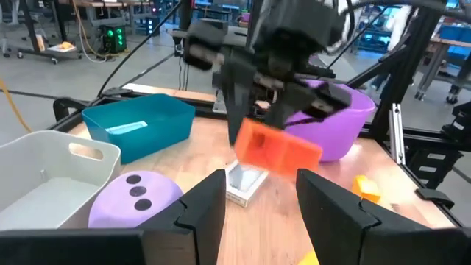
- Camera distance of the orange block located at [268, 149]?
A. 0.194 m
B. 0.363 m
- A. 0.194 m
- In the photo, does the orange block located at [268, 149] appear to the left of the hand?
A. No
B. Yes
- A. No
